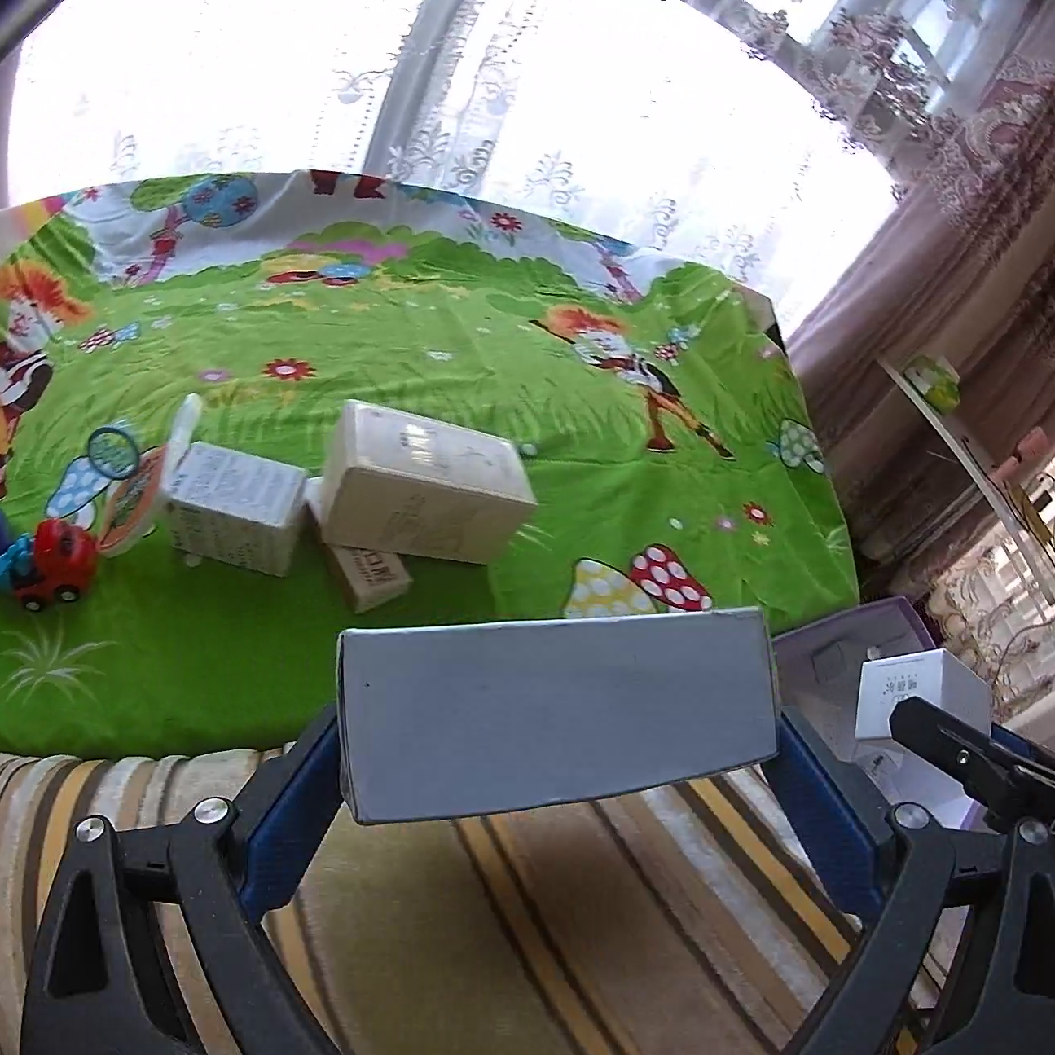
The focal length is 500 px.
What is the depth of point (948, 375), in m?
0.831
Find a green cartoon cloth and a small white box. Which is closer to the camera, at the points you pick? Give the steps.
Green cartoon cloth: pixel (634, 376), depth ≈ 48.8 cm
Small white box: pixel (407, 483), depth ≈ 20.9 cm
Comparison: 20.9 < 48.8
Closer to the camera: small white box
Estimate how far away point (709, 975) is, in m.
0.105
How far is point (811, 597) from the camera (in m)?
0.385
